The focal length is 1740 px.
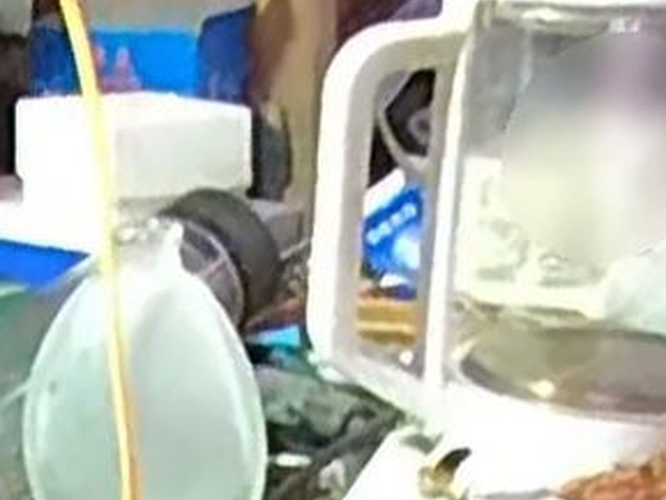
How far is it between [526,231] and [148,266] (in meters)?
0.213

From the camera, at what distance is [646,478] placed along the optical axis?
2.044ft

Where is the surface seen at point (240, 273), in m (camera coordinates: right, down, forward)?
(-0.042, 0.010, 0.790)

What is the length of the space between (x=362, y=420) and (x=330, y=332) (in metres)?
0.082

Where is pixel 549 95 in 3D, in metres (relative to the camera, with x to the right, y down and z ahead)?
(0.085, -0.061, 0.710)

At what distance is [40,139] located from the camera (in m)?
0.917

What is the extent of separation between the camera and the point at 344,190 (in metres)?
0.660

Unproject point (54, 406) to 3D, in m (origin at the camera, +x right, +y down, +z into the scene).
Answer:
(-0.106, 0.060, 0.655)

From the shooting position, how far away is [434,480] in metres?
0.664

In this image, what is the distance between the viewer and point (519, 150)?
75.3 centimetres

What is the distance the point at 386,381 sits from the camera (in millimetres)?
687

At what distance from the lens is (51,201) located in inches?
36.14

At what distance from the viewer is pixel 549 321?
822mm

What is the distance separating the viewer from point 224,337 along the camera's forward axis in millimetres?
659

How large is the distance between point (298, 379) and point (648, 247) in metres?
0.163
